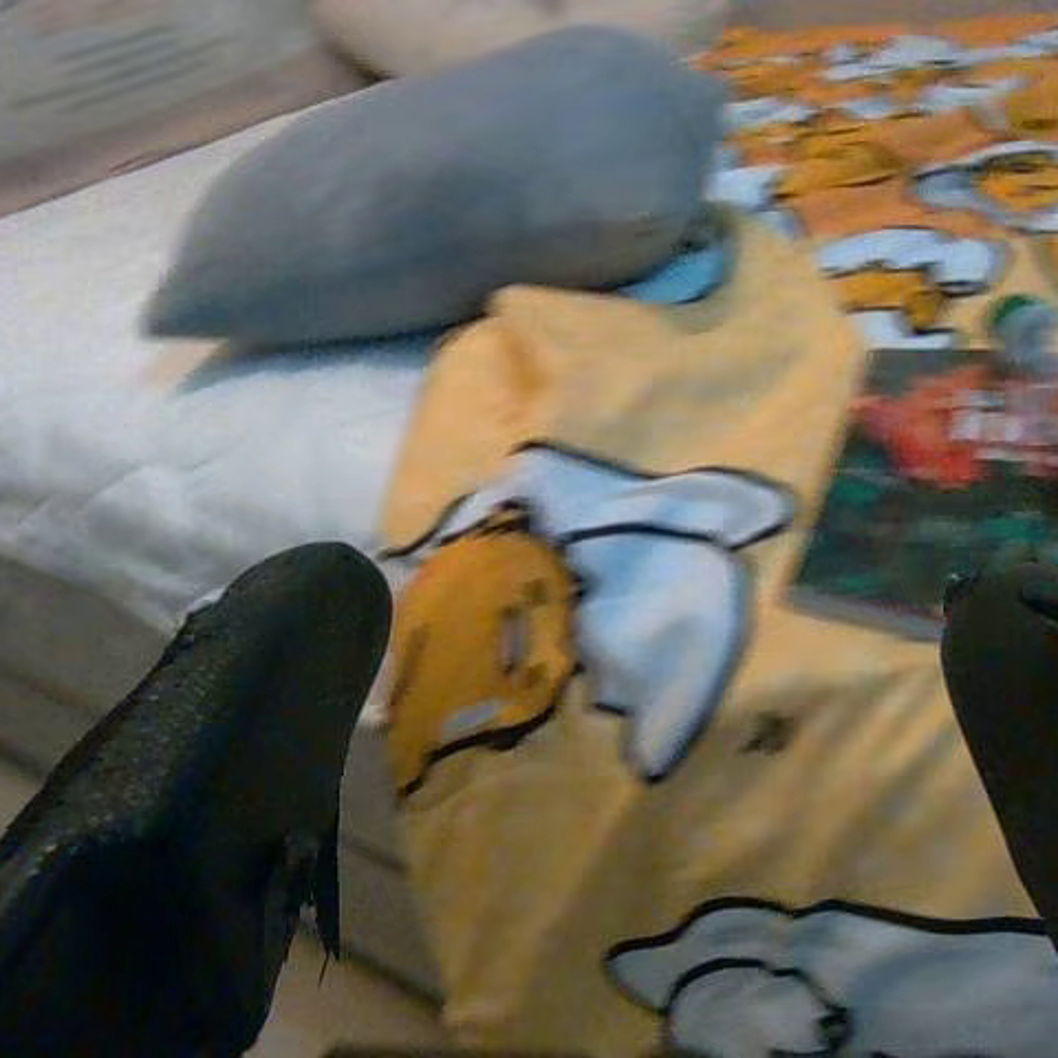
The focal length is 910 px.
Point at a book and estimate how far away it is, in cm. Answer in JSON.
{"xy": [957, 479], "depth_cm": 41.2}
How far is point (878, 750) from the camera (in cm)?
35.4
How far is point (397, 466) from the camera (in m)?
0.510
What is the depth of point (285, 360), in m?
0.667
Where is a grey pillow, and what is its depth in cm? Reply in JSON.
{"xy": [549, 159], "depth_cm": 53.0}
